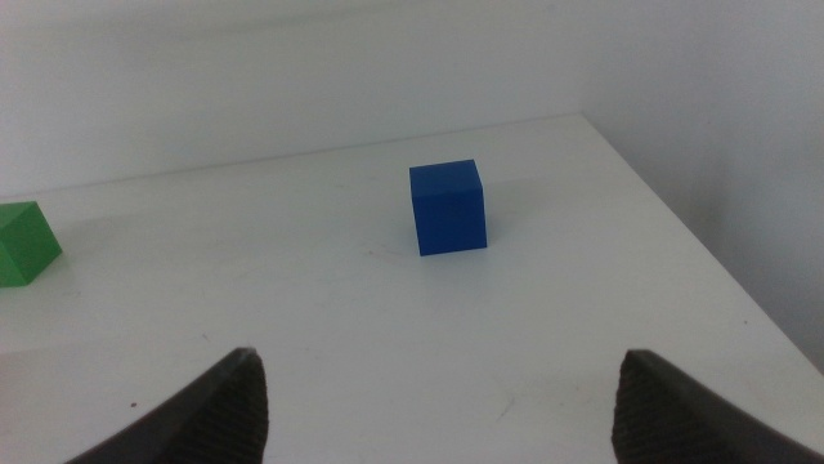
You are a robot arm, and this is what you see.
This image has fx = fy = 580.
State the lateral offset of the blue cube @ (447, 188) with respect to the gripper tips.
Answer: 1.7cm to the right
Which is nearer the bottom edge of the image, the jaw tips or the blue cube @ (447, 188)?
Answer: the jaw tips
